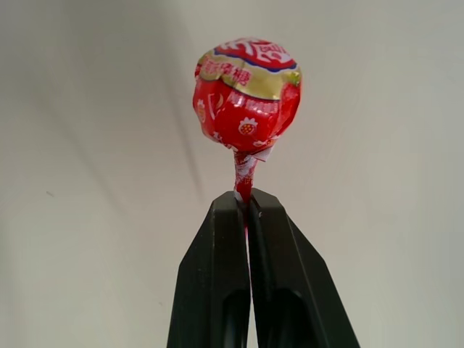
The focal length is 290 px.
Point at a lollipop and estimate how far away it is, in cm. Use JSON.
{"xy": [249, 79], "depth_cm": 7.2}
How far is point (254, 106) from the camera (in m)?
0.07
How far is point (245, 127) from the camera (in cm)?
7.3
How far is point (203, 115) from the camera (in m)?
0.08
